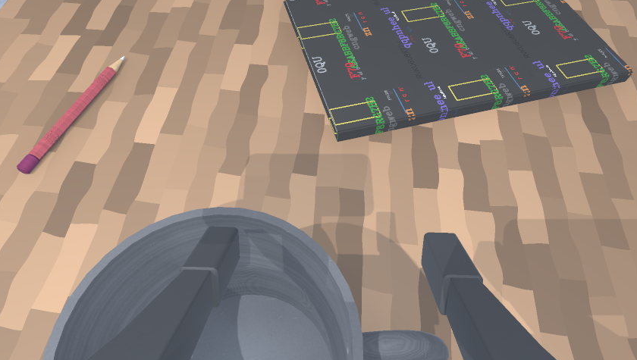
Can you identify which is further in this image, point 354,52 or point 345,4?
point 345,4

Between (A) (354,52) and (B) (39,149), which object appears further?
(A) (354,52)

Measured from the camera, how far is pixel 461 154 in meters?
0.278

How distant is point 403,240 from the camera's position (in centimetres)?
24.2

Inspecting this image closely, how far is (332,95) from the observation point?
290 mm

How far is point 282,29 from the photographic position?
343 millimetres

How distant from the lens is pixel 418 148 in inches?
11.01

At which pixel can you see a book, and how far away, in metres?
(444, 57), 0.315 metres

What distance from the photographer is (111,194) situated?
0.834 ft

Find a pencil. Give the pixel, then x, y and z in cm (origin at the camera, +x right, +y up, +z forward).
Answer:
(67, 119), at (-16.7, 4.1, 27.7)

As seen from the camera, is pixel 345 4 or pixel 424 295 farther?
pixel 345 4

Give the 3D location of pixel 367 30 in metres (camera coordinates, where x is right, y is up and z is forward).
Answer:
(0.039, 0.119, 0.329)

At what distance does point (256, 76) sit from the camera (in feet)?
1.025

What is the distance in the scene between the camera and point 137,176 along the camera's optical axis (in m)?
0.262

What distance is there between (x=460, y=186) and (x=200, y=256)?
0.638 ft

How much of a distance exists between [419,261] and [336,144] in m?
0.095

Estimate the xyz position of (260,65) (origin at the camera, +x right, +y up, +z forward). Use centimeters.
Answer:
(-4.5, 8.8, 31.9)

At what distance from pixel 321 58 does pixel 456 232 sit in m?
0.160

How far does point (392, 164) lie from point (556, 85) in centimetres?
14.1
